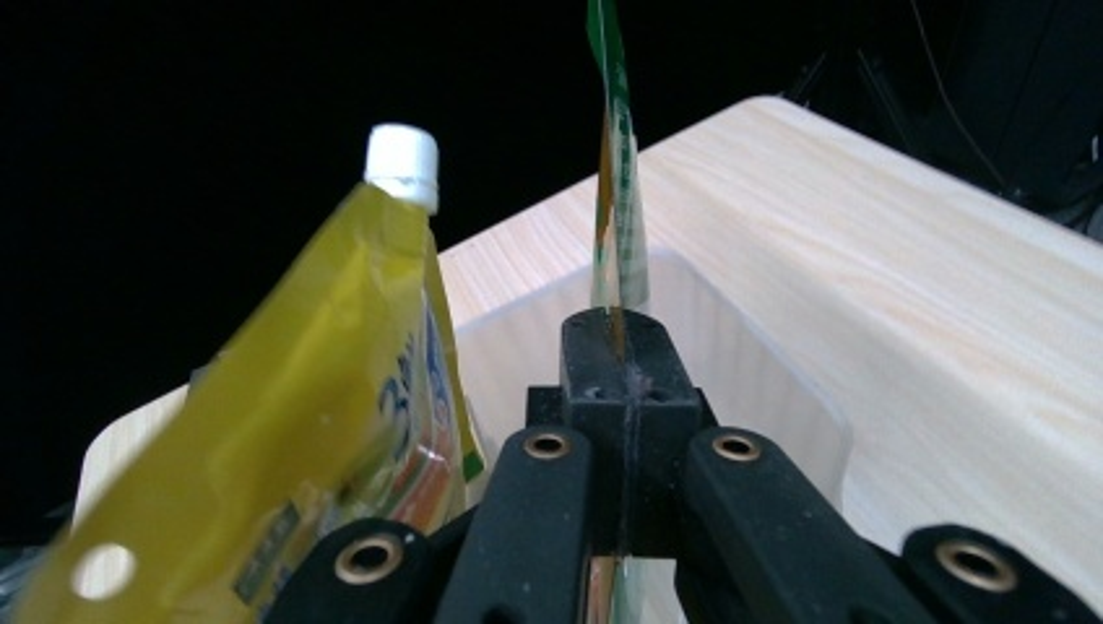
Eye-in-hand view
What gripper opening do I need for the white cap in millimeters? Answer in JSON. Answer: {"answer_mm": 20}
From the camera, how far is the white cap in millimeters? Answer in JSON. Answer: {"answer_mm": 159}
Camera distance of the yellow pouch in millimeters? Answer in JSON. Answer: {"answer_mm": 114}
